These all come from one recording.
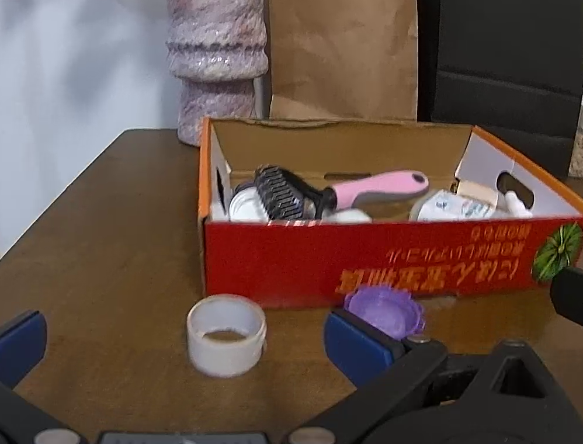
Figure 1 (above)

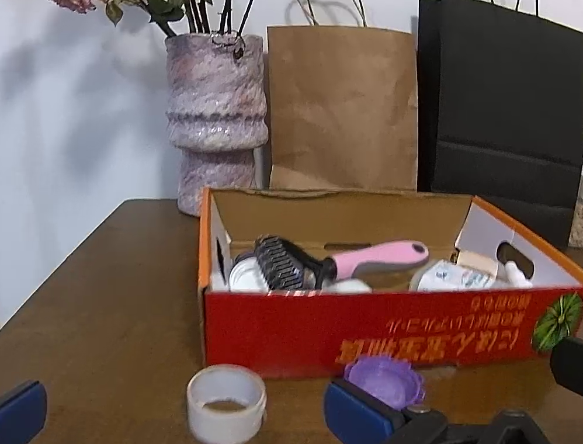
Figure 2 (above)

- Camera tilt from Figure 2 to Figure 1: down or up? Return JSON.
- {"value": "down"}
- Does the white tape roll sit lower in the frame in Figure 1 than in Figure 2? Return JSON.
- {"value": "no"}
